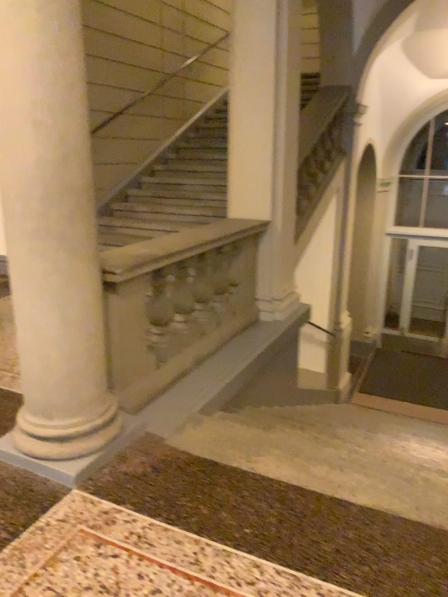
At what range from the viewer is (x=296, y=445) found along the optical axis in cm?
256

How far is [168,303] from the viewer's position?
324 cm

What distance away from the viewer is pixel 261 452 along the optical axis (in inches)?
96.3

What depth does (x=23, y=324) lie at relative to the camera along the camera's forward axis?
2.20 metres

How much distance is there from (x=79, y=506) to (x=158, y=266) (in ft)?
4.58

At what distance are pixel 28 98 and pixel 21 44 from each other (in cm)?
19

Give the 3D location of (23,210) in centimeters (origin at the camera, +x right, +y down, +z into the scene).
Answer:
(-82, -34, 205)

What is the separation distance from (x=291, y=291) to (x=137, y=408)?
224 cm

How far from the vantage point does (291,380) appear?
4738 mm

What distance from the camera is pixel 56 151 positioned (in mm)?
2023

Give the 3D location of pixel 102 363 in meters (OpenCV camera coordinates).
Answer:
(-0.63, 0.37, 2.61)

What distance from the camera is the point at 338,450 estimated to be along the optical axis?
2.67 meters

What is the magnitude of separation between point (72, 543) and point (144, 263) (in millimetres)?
1473

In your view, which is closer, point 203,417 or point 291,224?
point 203,417

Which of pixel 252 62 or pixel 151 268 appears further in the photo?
pixel 252 62

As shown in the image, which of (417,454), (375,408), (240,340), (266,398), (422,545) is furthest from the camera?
(375,408)

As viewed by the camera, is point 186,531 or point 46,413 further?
point 46,413

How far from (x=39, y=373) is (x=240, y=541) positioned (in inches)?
44.4

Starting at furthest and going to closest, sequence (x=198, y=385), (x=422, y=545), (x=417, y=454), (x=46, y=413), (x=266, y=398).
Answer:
(x=266, y=398), (x=198, y=385), (x=417, y=454), (x=46, y=413), (x=422, y=545)

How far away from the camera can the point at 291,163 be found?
4.23 meters

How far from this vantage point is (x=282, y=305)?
4512mm

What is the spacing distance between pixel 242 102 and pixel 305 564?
3.39m

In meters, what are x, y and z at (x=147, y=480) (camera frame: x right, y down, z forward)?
(-0.34, 0.85, 2.25)
